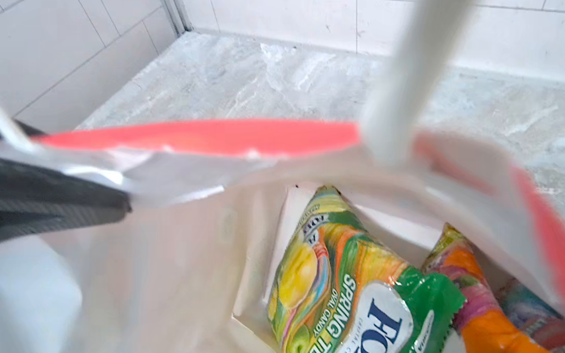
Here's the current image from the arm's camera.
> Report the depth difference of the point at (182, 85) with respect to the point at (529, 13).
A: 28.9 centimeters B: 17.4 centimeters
B
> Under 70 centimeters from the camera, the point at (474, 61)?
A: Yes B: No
A
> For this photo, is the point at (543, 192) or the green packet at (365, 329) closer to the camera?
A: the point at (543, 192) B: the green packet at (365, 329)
B
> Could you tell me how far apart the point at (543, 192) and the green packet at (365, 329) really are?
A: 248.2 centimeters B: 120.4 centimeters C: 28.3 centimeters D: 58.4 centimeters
C
